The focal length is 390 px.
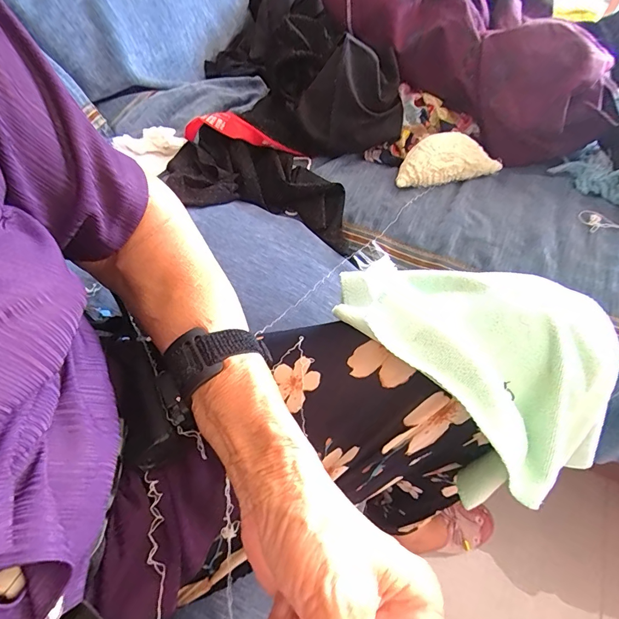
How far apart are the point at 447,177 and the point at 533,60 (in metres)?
0.170

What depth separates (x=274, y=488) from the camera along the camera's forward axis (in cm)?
18.7

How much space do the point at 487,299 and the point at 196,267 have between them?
207 millimetres

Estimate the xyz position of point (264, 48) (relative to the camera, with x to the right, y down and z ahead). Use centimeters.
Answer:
(-7.5, -43.4, 65.1)

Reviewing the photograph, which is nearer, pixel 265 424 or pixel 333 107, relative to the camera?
pixel 265 424

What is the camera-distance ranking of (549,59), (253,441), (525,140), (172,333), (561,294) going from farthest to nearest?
1. (525,140)
2. (549,59)
3. (561,294)
4. (172,333)
5. (253,441)

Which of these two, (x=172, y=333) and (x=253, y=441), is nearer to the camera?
(x=253, y=441)

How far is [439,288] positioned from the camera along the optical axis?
11.84 inches

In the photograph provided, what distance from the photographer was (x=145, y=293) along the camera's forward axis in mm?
275

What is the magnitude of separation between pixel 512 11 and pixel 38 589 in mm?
844

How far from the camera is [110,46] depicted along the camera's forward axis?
54.9 cm

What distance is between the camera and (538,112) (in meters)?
0.489

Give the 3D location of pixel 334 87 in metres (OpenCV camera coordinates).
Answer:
(0.031, -0.268, 0.472)

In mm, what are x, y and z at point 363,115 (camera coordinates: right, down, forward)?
(67, -239, 483)

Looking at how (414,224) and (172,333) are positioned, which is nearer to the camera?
(172,333)

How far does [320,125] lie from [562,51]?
29.7 centimetres

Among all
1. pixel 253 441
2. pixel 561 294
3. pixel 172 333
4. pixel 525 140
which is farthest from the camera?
pixel 525 140

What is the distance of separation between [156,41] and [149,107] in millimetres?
132

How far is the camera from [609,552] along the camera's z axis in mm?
636

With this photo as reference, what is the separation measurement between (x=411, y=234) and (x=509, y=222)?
118mm

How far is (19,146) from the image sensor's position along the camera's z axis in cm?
19.7

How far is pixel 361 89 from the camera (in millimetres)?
479

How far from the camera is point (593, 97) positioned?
474 mm
